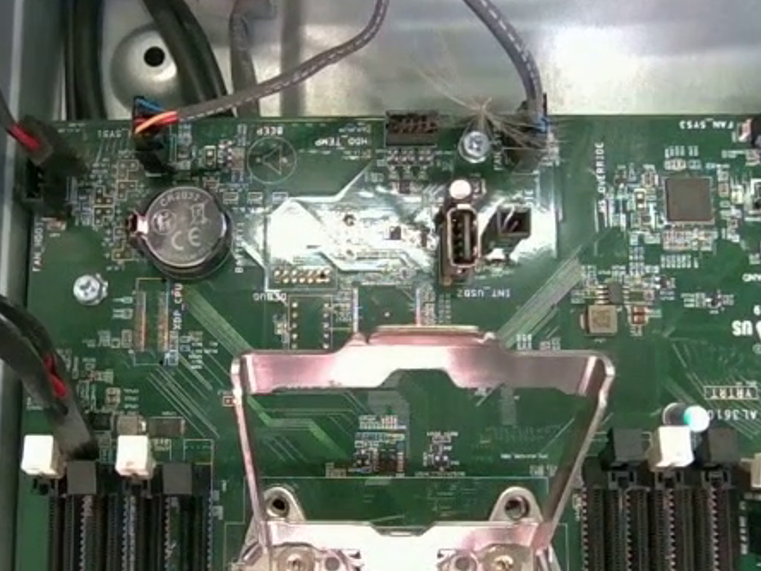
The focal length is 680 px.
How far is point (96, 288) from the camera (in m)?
0.165
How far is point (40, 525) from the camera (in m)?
0.158
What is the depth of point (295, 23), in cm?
18.9
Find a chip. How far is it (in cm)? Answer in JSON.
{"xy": [688, 192], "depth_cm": 16.5}
